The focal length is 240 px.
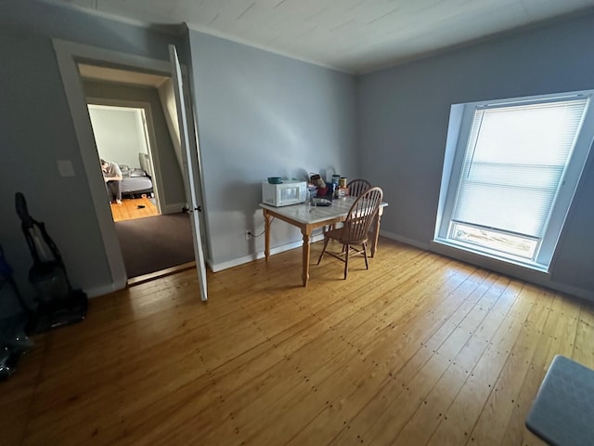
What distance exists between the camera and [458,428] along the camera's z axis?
121 cm

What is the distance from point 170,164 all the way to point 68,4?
10.8ft

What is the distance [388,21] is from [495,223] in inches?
93.8

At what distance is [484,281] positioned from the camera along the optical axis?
2512mm

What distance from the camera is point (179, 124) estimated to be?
1803 millimetres

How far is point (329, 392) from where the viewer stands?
138 centimetres

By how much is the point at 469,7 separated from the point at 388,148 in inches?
65.9

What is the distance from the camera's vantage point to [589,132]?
2070 mm

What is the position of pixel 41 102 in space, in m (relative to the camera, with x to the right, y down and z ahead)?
(-1.83, -0.86, 1.73)

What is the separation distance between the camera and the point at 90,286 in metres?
2.17

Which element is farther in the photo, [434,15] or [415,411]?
[434,15]

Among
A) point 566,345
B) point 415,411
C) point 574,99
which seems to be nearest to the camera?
point 415,411

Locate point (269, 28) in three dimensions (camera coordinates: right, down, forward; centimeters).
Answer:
(-24, -167, 208)

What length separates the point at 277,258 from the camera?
118 inches

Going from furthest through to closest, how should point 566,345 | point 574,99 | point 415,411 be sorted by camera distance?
point 574,99 → point 566,345 → point 415,411

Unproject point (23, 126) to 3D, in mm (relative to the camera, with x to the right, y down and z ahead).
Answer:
(-1925, -677, 1705)

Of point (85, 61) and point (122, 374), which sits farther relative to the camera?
point (85, 61)

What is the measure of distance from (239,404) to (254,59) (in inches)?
112

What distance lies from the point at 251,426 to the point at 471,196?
125 inches

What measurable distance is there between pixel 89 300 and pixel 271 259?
175 centimetres

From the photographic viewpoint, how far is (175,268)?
8.79 ft

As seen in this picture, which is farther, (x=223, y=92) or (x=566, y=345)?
(x=223, y=92)

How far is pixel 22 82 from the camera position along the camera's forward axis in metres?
1.66
